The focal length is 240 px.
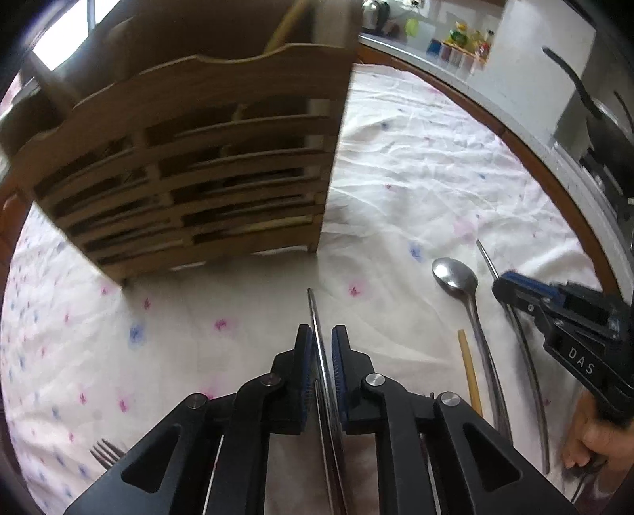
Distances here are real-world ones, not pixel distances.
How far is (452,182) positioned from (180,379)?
0.25m

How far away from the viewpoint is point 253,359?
0.344ft

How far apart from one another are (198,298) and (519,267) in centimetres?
23.1

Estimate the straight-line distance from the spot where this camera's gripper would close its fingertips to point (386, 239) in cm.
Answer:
7.0

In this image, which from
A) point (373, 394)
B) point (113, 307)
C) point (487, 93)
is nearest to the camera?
point (373, 394)

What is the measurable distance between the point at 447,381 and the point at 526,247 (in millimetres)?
157

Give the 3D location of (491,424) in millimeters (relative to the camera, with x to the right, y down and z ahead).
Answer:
(98, 88, 92)

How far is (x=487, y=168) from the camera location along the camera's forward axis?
21.9cm

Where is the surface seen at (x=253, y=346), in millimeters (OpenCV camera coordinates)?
(-32, 36, 108)

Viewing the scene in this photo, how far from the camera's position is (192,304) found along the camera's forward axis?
113mm

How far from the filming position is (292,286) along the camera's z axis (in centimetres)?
12.6

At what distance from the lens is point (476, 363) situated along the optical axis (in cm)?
11.1

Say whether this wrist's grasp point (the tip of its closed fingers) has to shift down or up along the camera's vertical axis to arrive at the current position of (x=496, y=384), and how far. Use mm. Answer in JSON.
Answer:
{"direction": "down", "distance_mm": 32}

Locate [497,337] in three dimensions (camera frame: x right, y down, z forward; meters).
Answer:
(0.110, 0.042, 0.119)

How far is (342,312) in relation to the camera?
0.400 feet

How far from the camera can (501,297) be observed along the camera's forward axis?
12.8 cm

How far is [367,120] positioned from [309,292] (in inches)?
8.36

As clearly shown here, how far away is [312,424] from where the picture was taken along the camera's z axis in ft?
0.31

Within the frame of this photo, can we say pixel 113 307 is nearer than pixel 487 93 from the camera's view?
Yes

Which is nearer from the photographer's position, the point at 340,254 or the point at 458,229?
the point at 340,254

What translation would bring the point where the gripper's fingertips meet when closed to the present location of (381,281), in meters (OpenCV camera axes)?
(0.034, -0.029, 0.002)

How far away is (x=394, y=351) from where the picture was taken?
0.373 ft

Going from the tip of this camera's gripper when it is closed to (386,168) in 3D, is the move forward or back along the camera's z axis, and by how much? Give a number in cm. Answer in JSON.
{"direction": "forward", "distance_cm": 5.5}

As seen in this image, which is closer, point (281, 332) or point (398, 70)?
point (281, 332)

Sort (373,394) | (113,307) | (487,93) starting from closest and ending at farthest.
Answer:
(373,394) → (113,307) → (487,93)

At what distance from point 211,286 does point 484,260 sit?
181mm

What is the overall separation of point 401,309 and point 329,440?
0.08 metres
